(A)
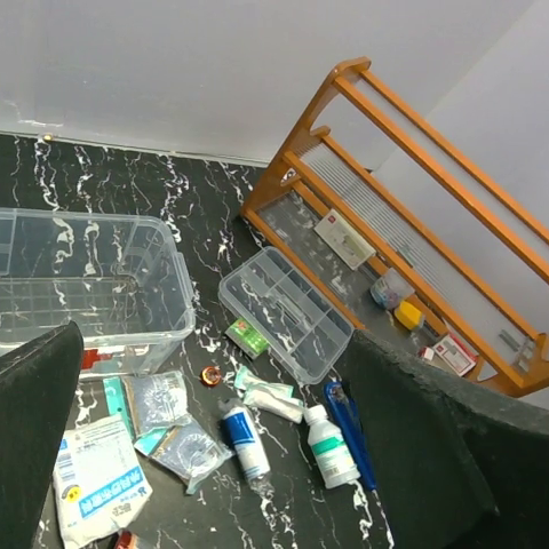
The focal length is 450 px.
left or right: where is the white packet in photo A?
Left.
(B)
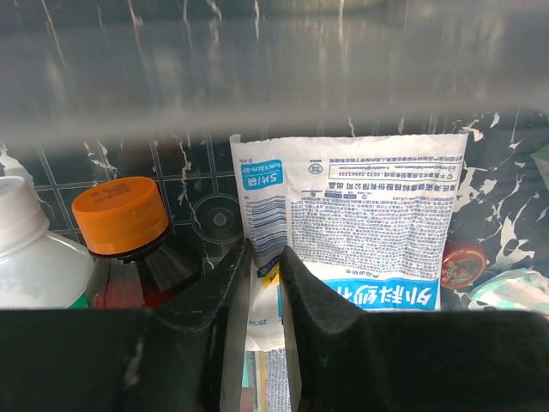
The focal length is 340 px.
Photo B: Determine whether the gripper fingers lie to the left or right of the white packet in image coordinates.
Left.
